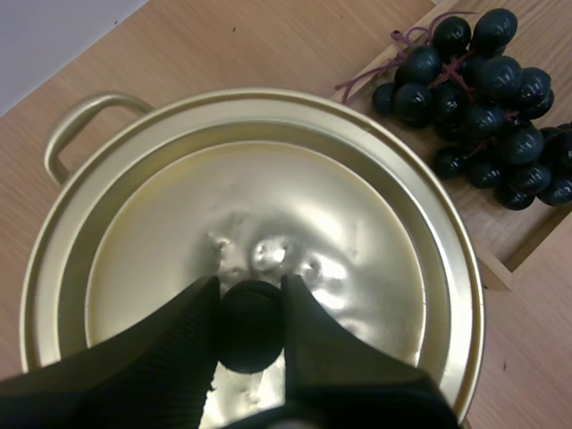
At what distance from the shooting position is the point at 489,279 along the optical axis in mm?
214

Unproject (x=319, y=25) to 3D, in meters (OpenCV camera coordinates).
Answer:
(0.019, -0.136, 0.249)

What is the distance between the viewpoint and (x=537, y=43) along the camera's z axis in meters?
0.243

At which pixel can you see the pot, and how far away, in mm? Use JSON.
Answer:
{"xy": [81, 125], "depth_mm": 143}

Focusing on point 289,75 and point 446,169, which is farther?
point 289,75

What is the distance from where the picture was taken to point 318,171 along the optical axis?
5.94 inches

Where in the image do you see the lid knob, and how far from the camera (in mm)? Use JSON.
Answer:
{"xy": [248, 333], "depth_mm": 115}

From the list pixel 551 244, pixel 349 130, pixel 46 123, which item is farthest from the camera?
pixel 46 123

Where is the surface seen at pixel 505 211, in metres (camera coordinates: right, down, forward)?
(0.139, -0.001, 0.225)

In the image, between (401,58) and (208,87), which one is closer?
(401,58)

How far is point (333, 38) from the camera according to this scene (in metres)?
0.248

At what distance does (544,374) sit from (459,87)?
0.188 metres

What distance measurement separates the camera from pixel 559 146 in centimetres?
18.3

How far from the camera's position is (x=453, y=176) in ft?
0.708

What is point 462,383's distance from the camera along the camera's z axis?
137 mm

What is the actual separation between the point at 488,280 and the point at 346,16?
0.206m

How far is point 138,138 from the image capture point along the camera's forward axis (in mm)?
145

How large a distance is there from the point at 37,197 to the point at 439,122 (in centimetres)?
26.3

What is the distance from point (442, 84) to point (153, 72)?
0.626 feet
